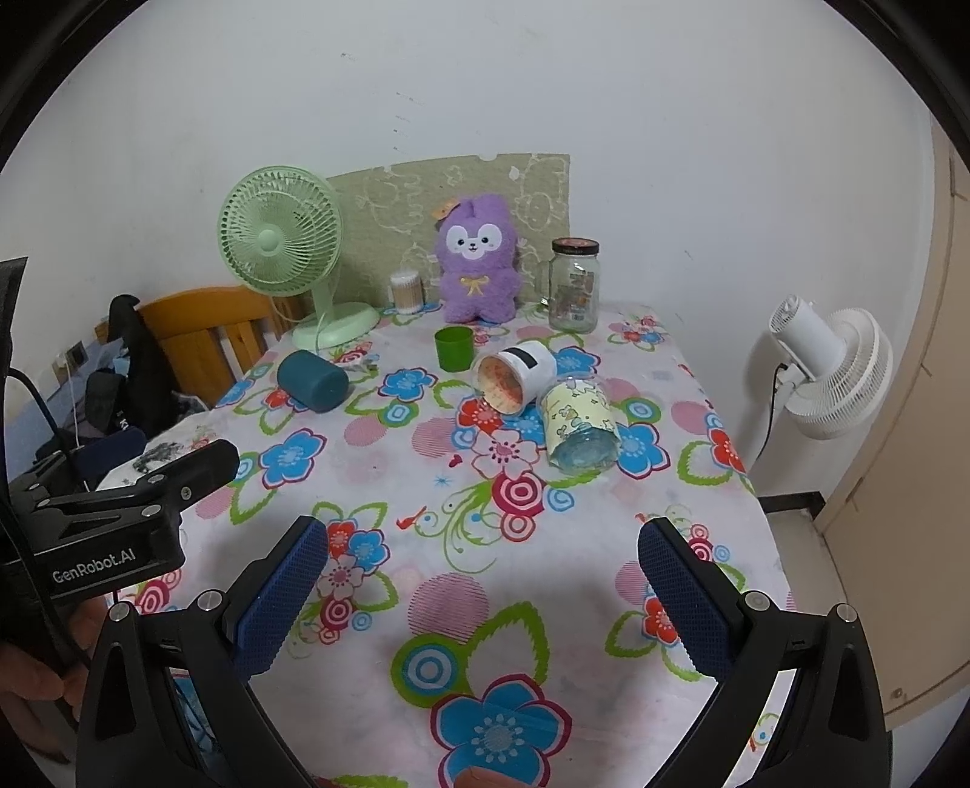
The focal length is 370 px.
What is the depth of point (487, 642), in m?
0.221
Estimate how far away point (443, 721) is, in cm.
17.5
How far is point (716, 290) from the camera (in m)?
0.621
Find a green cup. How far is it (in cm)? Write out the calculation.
Position in the image: (456, 340)
Edges: (436, 349), (473, 349)
Apparent span = 473 - 436 = 37 px
Actual span ~ 4.8 cm
Distance = focal length * actual span / apparent span = 370 * 4.8 / 37 = 48.0 cm
